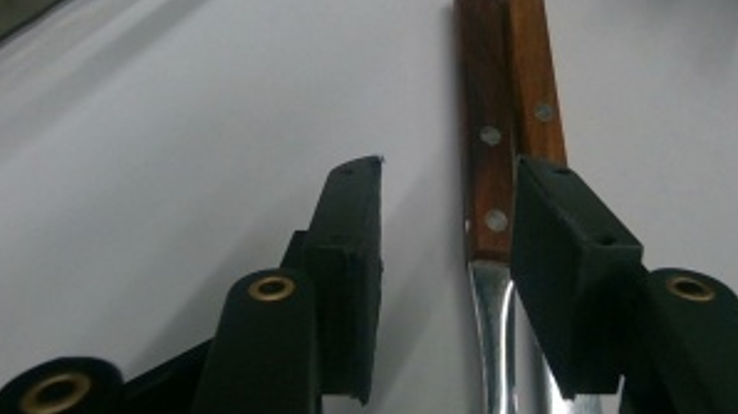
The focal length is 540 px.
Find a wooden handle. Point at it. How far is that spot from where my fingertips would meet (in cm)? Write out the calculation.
Where the fingertips would meet: at (444, 201), depth: about 11.4 cm
Wooden handle: at (476, 6), depth: about 18.1 cm
Ahead = object depth - fingertip depth = 18.1 - 11.4 = 6.7 cm
Right of the fingertips: about 1.7 cm
Down from the fingertips: about -6.1 cm
Distance = sqrt(ahead^2 + right^2 + down^2) = sqrt(6.7^2 + 1.7^2 + (-6.1)^2) = 9.2 cm
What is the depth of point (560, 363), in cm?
8.0
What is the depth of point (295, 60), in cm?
16.9
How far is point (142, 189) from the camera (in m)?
0.14
